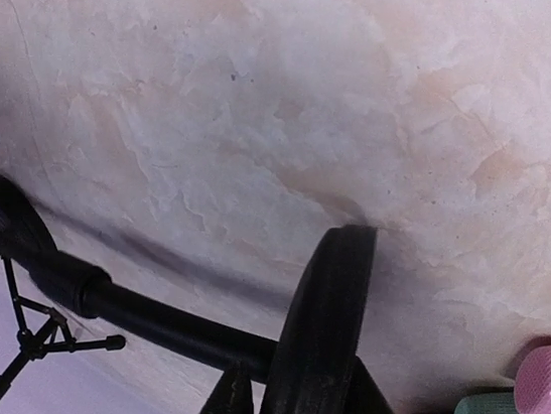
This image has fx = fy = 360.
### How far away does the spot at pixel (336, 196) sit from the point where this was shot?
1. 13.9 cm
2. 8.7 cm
1

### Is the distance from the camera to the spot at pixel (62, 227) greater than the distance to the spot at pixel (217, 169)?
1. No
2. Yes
2

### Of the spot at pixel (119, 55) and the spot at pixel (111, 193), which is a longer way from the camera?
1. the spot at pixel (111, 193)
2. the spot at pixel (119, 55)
1

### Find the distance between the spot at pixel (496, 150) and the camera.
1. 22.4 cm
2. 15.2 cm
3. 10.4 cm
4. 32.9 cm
3

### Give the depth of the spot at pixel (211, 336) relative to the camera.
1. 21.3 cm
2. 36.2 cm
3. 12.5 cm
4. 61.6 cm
3

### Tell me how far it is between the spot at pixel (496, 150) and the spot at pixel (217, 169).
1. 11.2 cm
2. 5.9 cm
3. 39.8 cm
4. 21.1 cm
1

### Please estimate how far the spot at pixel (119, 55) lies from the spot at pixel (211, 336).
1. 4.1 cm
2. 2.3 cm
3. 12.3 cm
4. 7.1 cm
3

